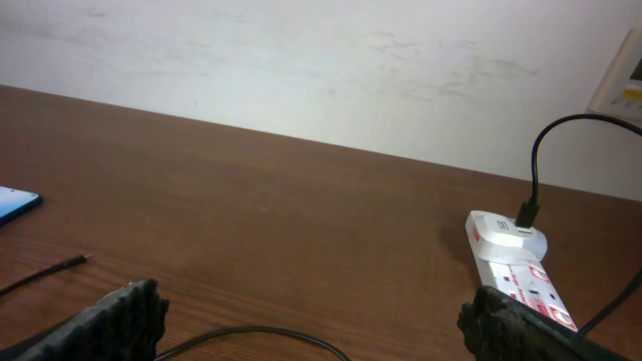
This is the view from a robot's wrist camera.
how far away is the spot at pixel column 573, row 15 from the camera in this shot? 46.9 cm.
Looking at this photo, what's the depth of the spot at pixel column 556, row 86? 51.7 cm.
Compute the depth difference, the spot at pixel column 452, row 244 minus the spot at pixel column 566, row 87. -10.6 cm.
